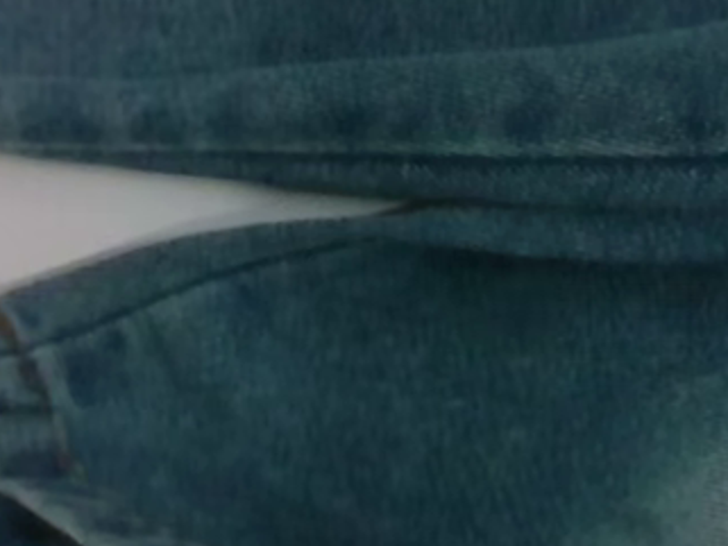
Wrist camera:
Looking at this photo, what's the depth of the point at [159, 284]? A rough figure will do.

Around 21 cm

What distance separates the point at [695, 177] from the camera? A rough figure will do.

Around 19 cm

Work out how far the point at [477, 538] is from the camera's viewpoint. A rough figure will do.

Around 19 cm

What's the z-distance of the point at [221, 352] from the camera? A rough figure will do.

Around 21 cm

Looking at this photo, what's the depth of the point at [701, 248]? A rough figure will do.

Around 19 cm

Roughly how far is the point at [221, 352] from the point at [477, 538] in the actual scene? A rough figure will do.

Around 5 cm

Let me know the depth of the point at [649, 474]. A rough figure will do.

Around 19 cm

